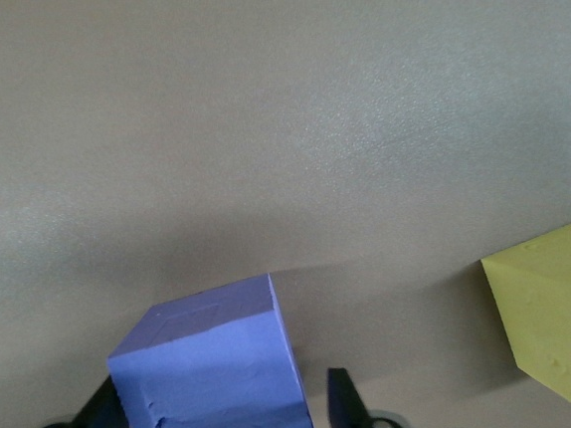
The green block at pixel 527,274, left or right of the fingertips, and how much, in centimetres? Answer: right: 11.8 cm
What's the range from the camera to the purple block at pixel 205,373, in centimetres? Answer: approx. 12.9 cm
how much to move the arm left or right and up or down so it lines up with the purple block at pixel 205,373
In centimetres, please. Answer: left: 0.6 cm; up: 1.9 cm
Tell me whether the hand should shift up or down, as the wrist camera sees it, to point at the green block at pixel 527,274. Answer: up
